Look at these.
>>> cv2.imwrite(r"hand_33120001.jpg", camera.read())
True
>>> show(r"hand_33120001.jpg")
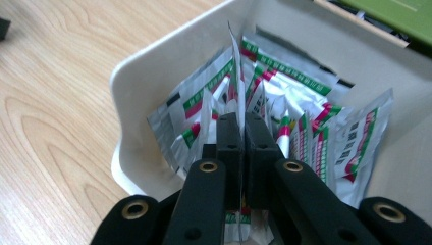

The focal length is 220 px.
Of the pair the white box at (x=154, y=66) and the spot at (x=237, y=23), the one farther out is the spot at (x=237, y=23).
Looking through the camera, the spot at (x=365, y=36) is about 13.6 centimeters away.
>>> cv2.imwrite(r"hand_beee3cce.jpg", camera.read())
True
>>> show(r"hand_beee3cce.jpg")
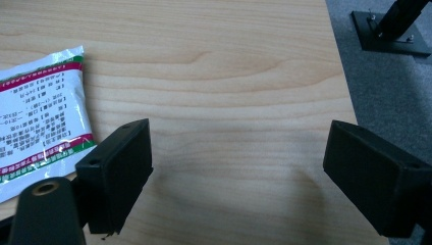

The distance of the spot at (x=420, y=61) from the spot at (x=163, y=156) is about 138.8 centimeters.
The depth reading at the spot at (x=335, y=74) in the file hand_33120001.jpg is 14.7 centimeters.
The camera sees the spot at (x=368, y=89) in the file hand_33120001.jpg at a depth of 15.1 centimeters.
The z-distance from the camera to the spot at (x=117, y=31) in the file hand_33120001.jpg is 27.2 centimeters.
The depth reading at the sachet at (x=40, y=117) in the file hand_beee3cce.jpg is 11.2 centimeters.
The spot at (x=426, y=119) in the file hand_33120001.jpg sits 12.4 centimeters from the camera.
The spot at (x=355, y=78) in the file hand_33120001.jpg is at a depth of 15.1 centimeters.
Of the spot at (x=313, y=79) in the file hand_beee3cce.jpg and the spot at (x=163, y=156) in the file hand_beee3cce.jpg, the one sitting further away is the spot at (x=313, y=79) in the file hand_beee3cce.jpg.
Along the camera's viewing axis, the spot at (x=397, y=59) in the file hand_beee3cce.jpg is 103.8 centimeters out.
